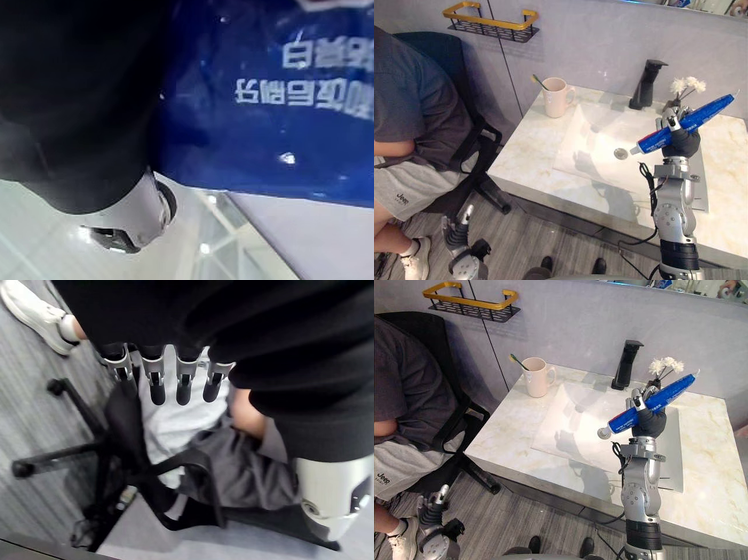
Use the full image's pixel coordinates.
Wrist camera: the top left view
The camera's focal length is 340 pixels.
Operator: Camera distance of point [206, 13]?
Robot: 6.8 cm
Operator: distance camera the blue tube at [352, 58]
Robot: 5.9 cm
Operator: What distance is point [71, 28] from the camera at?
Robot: 5.0 cm
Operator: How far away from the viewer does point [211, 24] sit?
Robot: 6.8 cm
